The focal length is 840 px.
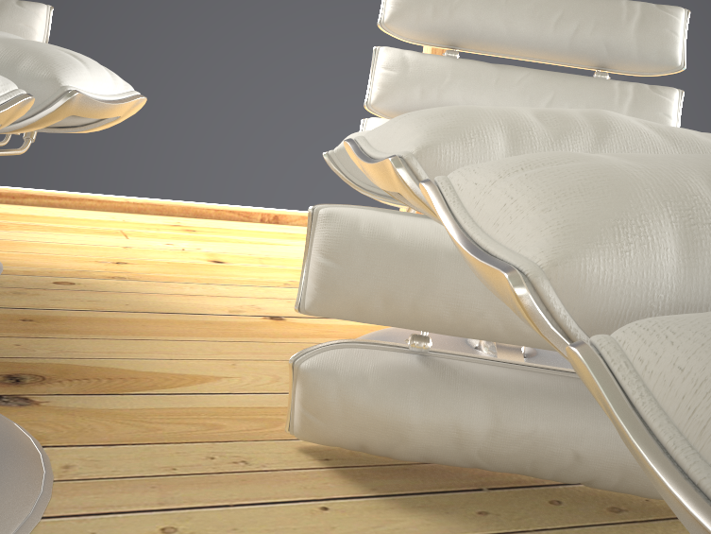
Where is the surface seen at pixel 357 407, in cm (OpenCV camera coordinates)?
(0, 16, 95)

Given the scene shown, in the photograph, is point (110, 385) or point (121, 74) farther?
point (121, 74)

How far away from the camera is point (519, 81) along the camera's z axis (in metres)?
1.45

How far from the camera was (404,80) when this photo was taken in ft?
4.77

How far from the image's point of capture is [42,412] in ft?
3.39

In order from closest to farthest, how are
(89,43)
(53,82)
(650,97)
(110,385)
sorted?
(53,82) < (110,385) < (650,97) < (89,43)

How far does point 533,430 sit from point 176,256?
1.21 meters

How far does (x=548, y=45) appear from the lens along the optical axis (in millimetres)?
1483

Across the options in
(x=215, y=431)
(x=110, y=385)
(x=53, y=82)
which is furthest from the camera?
(x=110, y=385)

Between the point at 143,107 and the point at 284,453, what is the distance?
5.33 ft

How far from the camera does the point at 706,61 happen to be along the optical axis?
303 centimetres

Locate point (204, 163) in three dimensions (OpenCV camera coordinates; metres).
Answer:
(-0.45, -0.31, 2.49)

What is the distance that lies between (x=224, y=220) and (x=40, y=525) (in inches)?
69.4

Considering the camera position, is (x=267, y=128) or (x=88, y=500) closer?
(x=88, y=500)

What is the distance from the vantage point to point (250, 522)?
85cm

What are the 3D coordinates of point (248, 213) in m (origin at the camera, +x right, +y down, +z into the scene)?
(-0.32, -0.16, 2.55)

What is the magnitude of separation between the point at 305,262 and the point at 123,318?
61cm

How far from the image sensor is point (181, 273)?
1.80 metres

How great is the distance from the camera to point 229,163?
99.0 inches

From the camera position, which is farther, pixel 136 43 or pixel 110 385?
pixel 136 43

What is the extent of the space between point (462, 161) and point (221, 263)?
1550 millimetres

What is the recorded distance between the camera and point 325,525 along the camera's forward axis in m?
0.86

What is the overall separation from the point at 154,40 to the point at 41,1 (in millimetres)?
306
